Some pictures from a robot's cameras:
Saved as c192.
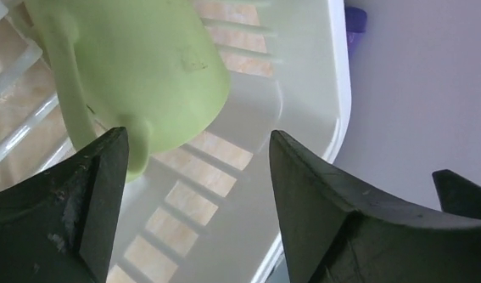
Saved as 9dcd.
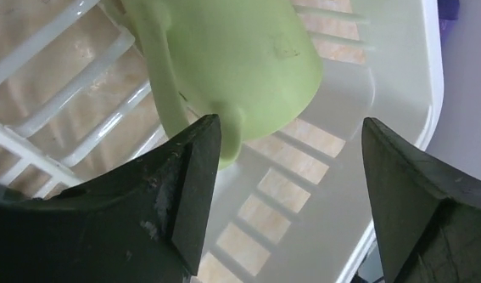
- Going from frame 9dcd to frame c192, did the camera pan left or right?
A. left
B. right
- B. right
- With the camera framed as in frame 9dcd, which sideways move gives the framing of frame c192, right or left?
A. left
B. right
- B. right
